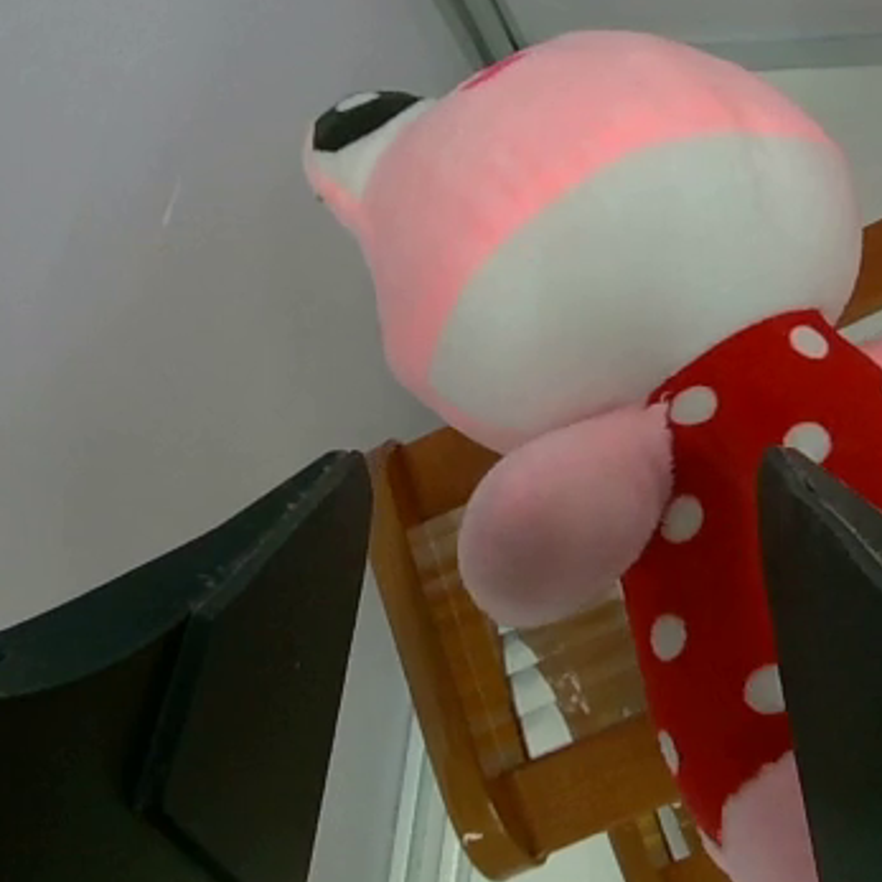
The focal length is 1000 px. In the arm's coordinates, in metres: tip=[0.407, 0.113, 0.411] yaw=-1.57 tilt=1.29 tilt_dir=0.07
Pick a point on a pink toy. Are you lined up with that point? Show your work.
Pink toy: at (608, 237)
Spot straight below the gripper: (590, 508)
Gap right in the picture ≈ 0.007 m
Gap up in the picture ≈ 0.045 m
Picture right, in the arm's axes = (cos(yaw), sin(yaw)) = (cos(-1.57), sin(-1.57)) = (0.001, -1.000)
Picture up, in the arm's axes = (-sin(yaw), cos(yaw)) = (1.000, 0.001)
Move = gap right * picture right + gap up * picture up = 0.007 * (0.001, -1.000) + 0.045 * (1.000, 0.001) = (0.045, -0.007) m
New position = tip + move = (0.407, 0.113) + (0.045, -0.007) = (0.452, 0.106) m
Length of the move = sqrt(0.045^2 + (-0.007)^2) = 0.046 m
Lined up (within 0.02 m)? 0.046 >= 0.02, so no
